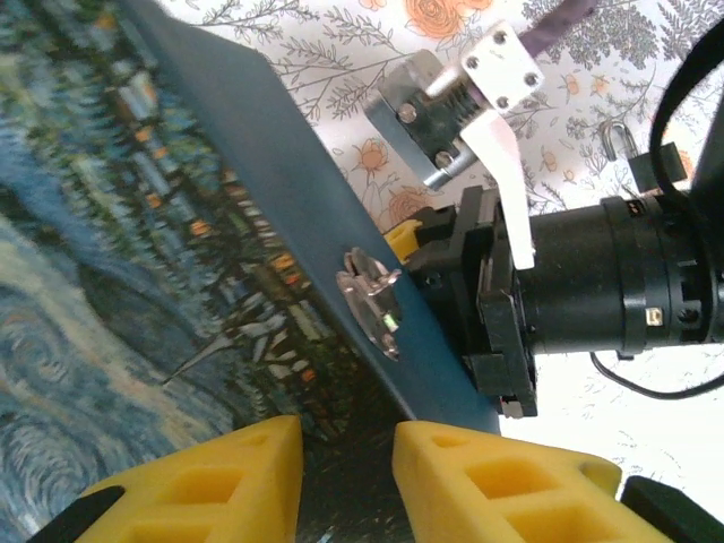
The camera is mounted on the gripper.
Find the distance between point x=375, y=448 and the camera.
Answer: Roughly 10.3 cm from the viewpoint.
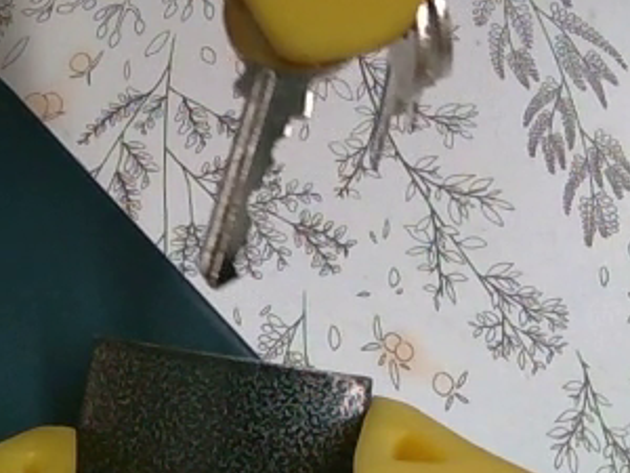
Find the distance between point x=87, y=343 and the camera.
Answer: Roughly 10.7 cm from the viewpoint.
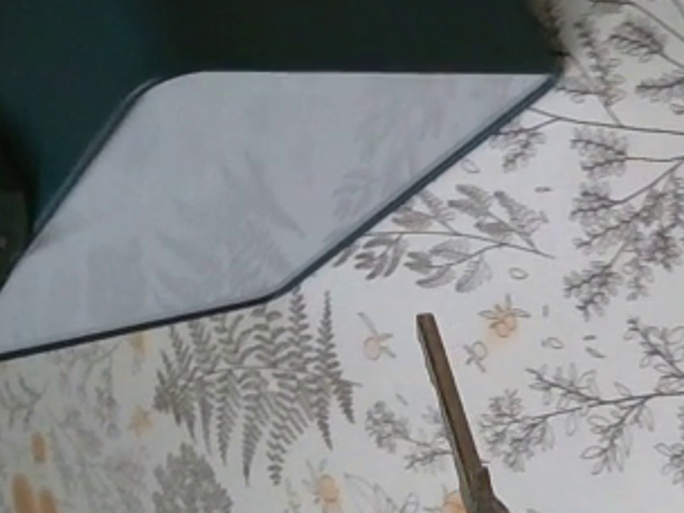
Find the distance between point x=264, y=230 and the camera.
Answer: Roughly 27.1 cm from the viewpoint.
